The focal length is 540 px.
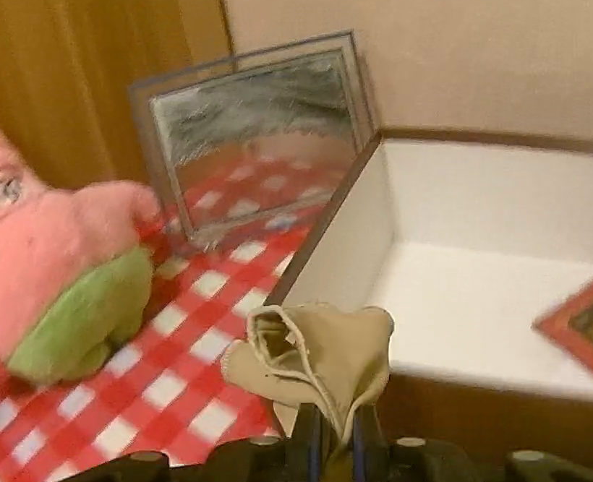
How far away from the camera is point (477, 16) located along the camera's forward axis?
427 millimetres

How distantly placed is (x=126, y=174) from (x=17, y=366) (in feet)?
0.877

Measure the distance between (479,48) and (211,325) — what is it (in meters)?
0.339

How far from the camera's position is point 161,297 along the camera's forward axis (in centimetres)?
49.3

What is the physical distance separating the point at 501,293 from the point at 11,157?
437mm

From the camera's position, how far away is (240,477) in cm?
8.4

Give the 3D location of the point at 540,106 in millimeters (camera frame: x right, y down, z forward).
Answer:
(212, -122, 432)

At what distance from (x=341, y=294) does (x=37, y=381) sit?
0.260m

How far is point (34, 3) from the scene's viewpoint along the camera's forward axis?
0.442 meters

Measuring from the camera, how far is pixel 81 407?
397mm

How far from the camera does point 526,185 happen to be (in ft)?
1.325

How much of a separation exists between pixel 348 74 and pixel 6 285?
358mm

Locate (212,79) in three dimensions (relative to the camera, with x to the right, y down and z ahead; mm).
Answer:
(-80, -152, 490)

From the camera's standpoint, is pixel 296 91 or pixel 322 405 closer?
pixel 322 405

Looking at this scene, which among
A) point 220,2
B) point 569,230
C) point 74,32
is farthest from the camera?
point 220,2

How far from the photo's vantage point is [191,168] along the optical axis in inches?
19.91

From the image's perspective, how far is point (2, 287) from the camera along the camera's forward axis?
14.36 inches

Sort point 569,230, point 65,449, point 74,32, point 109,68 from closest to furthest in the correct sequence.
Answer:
point 65,449
point 569,230
point 74,32
point 109,68

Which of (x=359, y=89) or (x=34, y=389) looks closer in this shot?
(x=34, y=389)

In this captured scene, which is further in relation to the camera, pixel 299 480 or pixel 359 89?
pixel 359 89

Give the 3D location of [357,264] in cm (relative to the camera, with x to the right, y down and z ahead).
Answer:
(4.6, 1.8, 40.4)

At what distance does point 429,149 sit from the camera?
16.64 inches

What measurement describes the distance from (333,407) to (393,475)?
0.045m
